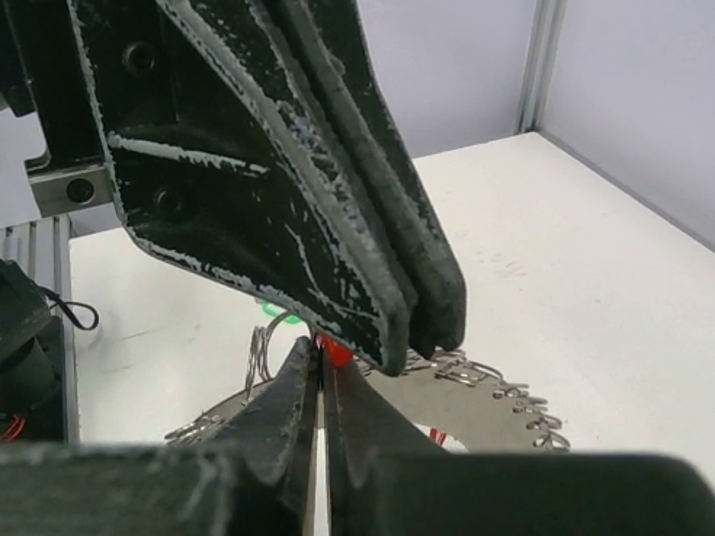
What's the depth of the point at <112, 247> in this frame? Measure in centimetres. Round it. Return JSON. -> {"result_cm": 68}
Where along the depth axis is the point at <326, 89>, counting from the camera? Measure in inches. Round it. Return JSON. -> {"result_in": 3}
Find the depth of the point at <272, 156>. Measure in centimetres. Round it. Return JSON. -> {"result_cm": 9}
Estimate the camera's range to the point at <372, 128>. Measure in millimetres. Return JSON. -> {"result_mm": 86}
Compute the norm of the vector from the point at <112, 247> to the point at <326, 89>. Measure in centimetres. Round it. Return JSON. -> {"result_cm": 67}
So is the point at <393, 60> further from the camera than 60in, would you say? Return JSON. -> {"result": false}
